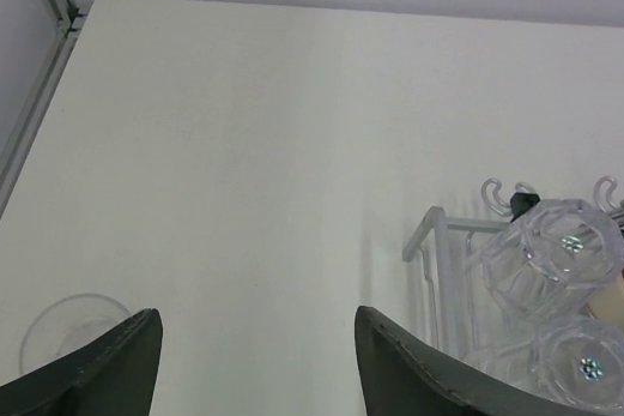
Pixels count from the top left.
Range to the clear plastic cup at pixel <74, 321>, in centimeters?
42.1 cm

